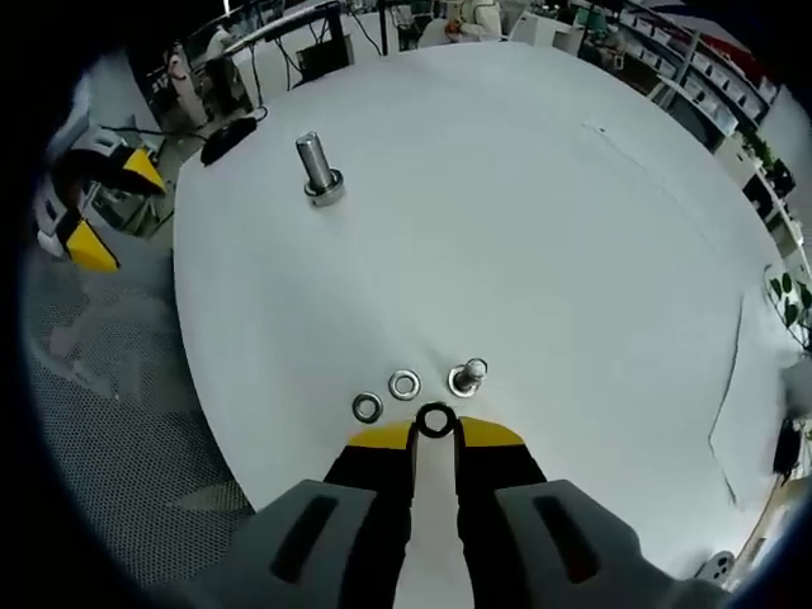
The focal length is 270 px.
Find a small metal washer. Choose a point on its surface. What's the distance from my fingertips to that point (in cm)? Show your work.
Where the fingertips would meet: pixel (445, 412), depth ≈ 12.8 cm
Small metal washer: pixel (404, 396), depth ≈ 16.3 cm
Forward = object depth − fingertip depth = 16.3 − 12.8 = 3.5 cm
Right of the fingertips ≈ -2.3 cm
Down from the fingertips ≈ 0.4 cm
Total distance = √(forward² + right² + down²) = √(3.5² + (-2.3)² + 0.4²) = 4.2 cm
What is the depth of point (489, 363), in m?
0.169
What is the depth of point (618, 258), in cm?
19.7
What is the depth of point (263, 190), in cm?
24.3
